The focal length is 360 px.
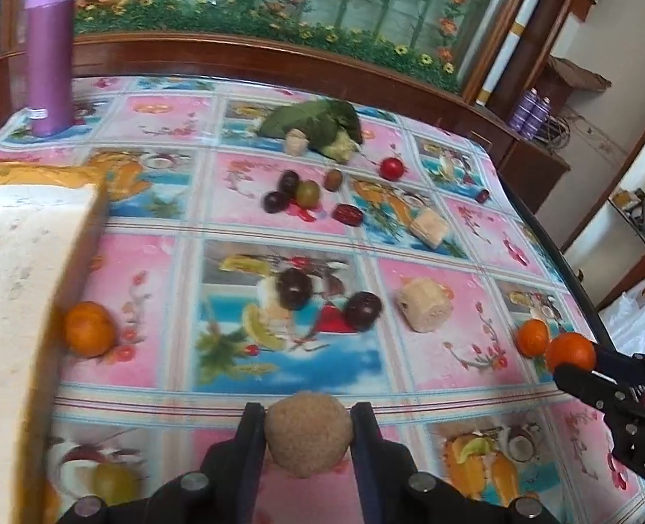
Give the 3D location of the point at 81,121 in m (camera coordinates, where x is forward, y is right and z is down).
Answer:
(0.368, -0.307, -0.199)

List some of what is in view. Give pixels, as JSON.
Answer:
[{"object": "purple bottle", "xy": [49, 53]}]

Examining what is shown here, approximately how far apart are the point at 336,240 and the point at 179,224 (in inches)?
5.26

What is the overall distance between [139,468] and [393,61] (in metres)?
1.437

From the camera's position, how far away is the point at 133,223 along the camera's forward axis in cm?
26.0

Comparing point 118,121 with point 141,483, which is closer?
point 141,483

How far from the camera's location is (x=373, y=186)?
41.8 cm

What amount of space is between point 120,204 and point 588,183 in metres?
1.775

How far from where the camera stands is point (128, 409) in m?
0.161

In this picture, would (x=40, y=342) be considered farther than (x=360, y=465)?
Yes

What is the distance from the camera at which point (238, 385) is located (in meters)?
0.193

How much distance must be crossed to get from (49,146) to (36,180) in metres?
0.138

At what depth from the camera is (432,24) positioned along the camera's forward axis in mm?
1155

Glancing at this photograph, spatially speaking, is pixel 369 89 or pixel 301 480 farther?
pixel 369 89

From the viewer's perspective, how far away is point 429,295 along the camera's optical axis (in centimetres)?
25.4

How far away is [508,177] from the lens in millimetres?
1402

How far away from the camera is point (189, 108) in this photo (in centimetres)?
43.9

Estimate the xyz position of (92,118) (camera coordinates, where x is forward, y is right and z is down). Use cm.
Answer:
(38.0, -29.8, -20.6)
